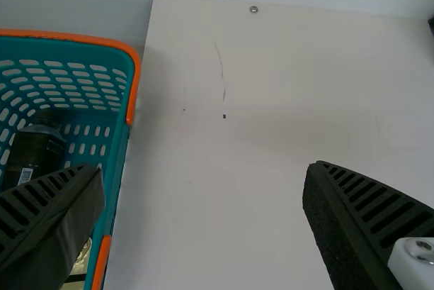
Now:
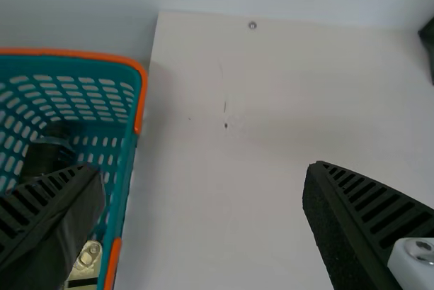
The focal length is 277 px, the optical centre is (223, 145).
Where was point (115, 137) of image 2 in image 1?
[108, 127]
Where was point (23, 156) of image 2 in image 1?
[10, 145]
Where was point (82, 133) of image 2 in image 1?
[73, 122]
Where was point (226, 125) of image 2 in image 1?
[224, 117]
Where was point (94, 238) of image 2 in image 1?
hidden
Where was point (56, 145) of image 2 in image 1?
[46, 134]
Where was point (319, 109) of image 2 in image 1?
[322, 101]
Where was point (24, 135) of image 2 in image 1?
[11, 123]
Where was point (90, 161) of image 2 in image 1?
[81, 152]
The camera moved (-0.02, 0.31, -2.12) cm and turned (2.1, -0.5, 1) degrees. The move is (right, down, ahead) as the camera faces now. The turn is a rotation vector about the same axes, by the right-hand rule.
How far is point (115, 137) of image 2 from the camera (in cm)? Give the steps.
Same point in image 1: (108, 127)
Lens distortion: small
Without the rotation = (108, 127) rotated by (-2.1, 0.5, -1) degrees = (111, 139)
Shift in x = 111 - 115 = -4 px, too small to triangulate
Depth by eye: about 55.3 cm
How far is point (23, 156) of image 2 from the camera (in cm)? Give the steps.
Same point in image 1: (10, 145)
Lens distortion: small
Without the rotation = (10, 145) rotated by (-2.1, 0.5, -1) degrees = (14, 159)
Shift in x = 14 - 23 = -9 px, too small to triangulate
Depth by eye: about 47.6 cm
